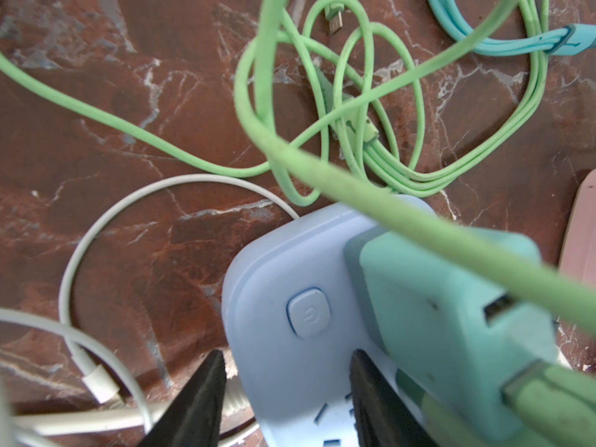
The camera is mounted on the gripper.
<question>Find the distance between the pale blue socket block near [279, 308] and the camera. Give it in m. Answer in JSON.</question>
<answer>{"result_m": 0.086}</answer>
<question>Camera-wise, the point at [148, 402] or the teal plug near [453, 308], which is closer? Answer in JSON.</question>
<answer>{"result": "teal plug near [453, 308]"}</answer>
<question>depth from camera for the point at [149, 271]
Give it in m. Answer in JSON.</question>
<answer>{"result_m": 0.102}</answer>
